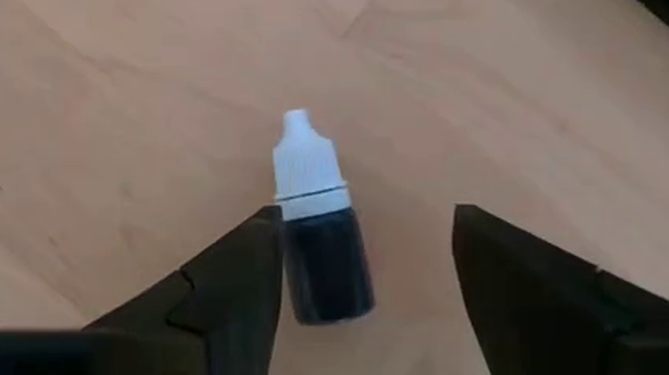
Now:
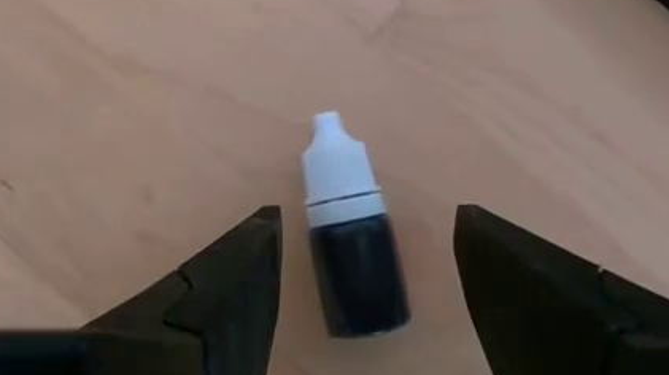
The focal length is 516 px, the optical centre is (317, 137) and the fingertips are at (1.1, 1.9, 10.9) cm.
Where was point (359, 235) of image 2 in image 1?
[326, 228]
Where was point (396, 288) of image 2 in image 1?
[361, 277]
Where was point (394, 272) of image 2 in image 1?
[360, 263]
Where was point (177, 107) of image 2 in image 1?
[156, 106]
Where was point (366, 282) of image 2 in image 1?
[332, 272]
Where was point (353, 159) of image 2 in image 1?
[321, 156]
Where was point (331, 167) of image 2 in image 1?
[300, 164]
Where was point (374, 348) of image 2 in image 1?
[340, 334]
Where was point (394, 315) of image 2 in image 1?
[358, 303]
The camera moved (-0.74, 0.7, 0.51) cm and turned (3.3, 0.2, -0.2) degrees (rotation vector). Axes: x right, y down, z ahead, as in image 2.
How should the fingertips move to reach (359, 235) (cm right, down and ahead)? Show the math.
Same point in image 1: (326, 228)
Lens distortion: small
Corrected for the turn = (326, 228) rotated by (-3.3, -0.2, 0.2) degrees = (324, 259)
Parallax in x = 324 − 359 = -35 px
Pixels from centre = 324 − 317 = 7 px
Depth = (focal length × move right − pixels from centre × move ahead) ÷ parallax = (516 × (-0.74) − 7 × 0.51) ÷ (-35) = (-381.84 − 3.57) ÷ (-35) = -385.41 ÷ (-35) = 11.0 cm
Right of the camera = (x − centre x) × depth ÷ focal length = (359 − 317) × 11.0 ÷ 516 = 0.9 cm
Down from the camera = (y − centre y) × depth ÷ focal length = (235 − 137) × 11.0 ÷ 516 = 2.1 cm
From the fingertips = (right, down, depth) − fingertips = (0.9, 2.1, 11.0) − (1.1, 1.9, 10.9) = (-0.2, 0.2, 0.1) cm
If I closed now, would that point be between the fingertips? yes
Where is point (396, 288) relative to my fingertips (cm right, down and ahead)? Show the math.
Same point in image 1: (361, 277)
Lens distortion: small
Corrected for the turn = (361, 277) rotated by (-3.3, -0.2, 0.2) degrees = (359, 310)
Parallax in x = 359 − 396 = -37 px
Pixels from centre = 359 − 317 = 42 px
Depth = (focal length × move right − pixels from centre × move ahead) ÷ parallax = (516 × (-0.74) − 42 × 0.51) ÷ (-37) = (-381.84 − 21.42) ÷ (-37) = -403.26 ÷ (-37) = 10.9 cm
Right of the camera = (x − centre x) × depth ÷ focal length = (396 − 317) × 10.9 ÷ 516 = 1.7 cm
Down from the camera = (y − centre y) × depth ÷ focal length = (288 − 137) × 10.9 ÷ 516 = 3.2 cm
From the fingertips = (right, down, depth) − fingertips = (1.7, 3.2, 10.9) − (1.1, 1.9, 10.9) = (0.6, 1.3, 0.0) cm
If I closed now, would that point be between the fingertips? maybe
